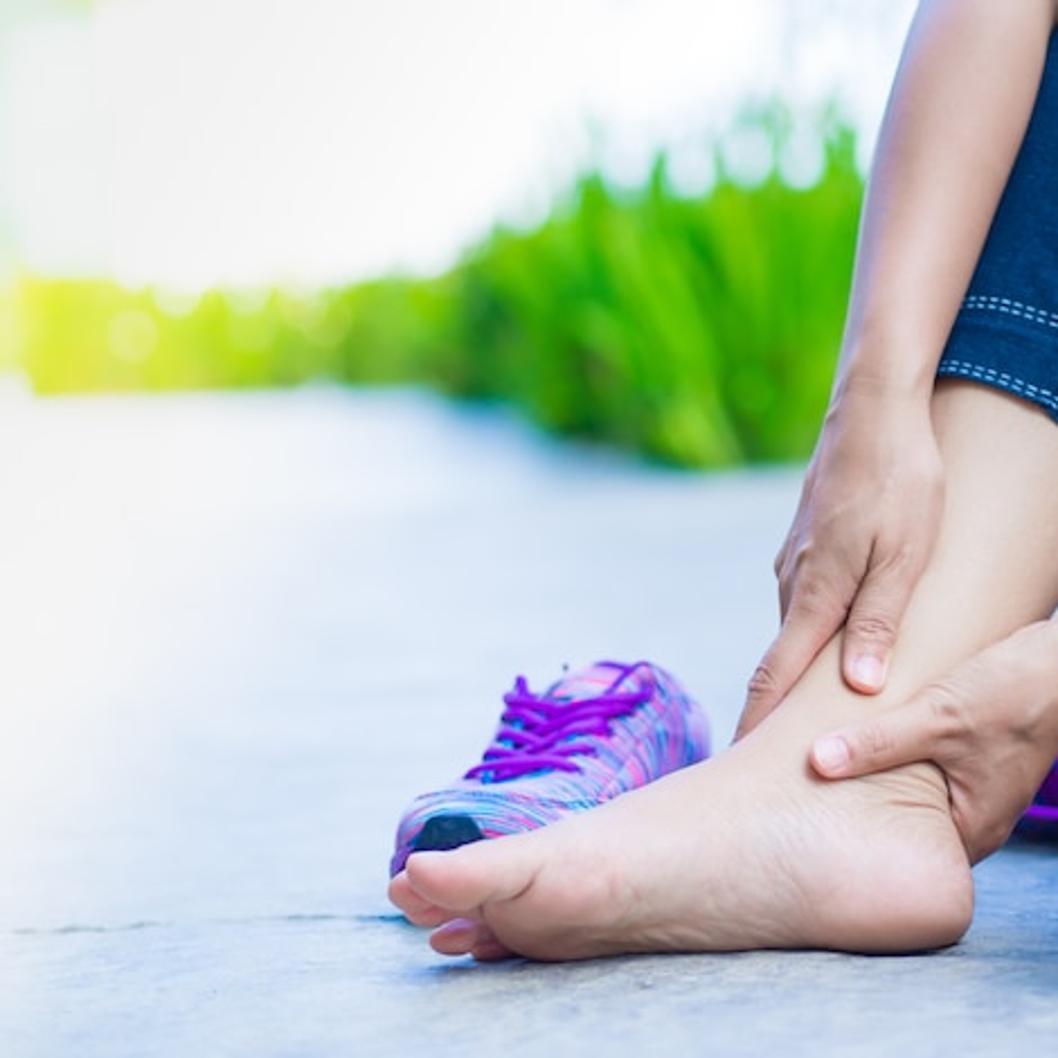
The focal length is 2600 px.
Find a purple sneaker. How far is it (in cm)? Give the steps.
Location: (561, 755)
Edges: (397, 838), (685, 694)
Apparent size = sqrt((685 - 397)**2 + (838 - 694)**2) = 322 px
Actual size ~ 16.0 cm
Depth = focal length * actual size / apparent size = 2600 * 16.0 / 322 = 129.2 cm
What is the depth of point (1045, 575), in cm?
120.9
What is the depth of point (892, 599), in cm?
118.1
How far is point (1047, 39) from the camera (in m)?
1.274
